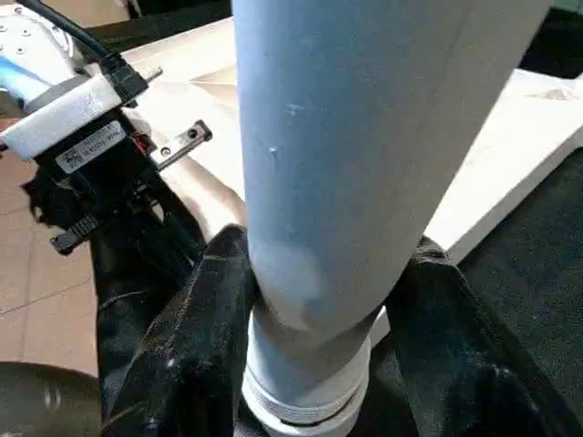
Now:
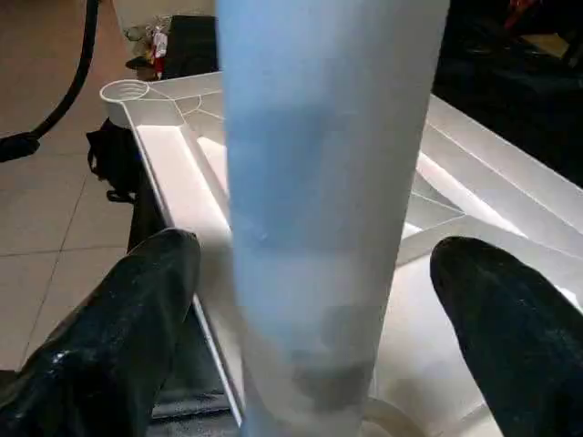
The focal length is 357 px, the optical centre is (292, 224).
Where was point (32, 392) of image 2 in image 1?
on the gripper
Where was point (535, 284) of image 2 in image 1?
on the gripper
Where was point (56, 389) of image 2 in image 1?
on the gripper
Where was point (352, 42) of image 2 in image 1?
out of view
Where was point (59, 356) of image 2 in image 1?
on the gripper
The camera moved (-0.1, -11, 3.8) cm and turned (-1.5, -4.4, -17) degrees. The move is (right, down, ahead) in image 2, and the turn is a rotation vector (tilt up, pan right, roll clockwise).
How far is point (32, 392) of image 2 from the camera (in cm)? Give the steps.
Same point in image 1: it moves with the camera, so can't triangulate
Depth ~ 4.0 cm
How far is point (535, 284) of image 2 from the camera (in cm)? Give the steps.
Same point in image 1: it moves with the camera, so can't triangulate
Depth ~ 5.6 cm
